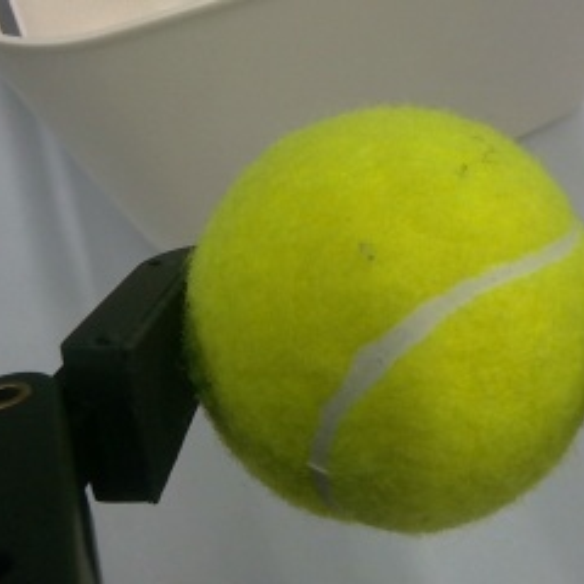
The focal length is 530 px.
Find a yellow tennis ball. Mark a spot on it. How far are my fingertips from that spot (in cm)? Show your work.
Where the fingertips would meet: pixel (388, 322), depth ≈ 11.2 cm
Yellow tennis ball: pixel (397, 319), depth ≈ 6.4 cm
Forward = object depth − fingertip depth = 6.4 − 11.2 = -4.8 cm
Right of the fingertips ≈ -0.3 cm
Down from the fingertips ≈ -0.3 cm
Straight-line distance = √(forward² + right² + down²) = √((-4.8)² + (-0.3)² + (-0.3)²) = 4.8 cm
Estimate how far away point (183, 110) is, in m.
0.145
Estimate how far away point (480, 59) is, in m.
0.190
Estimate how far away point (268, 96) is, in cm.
15.5
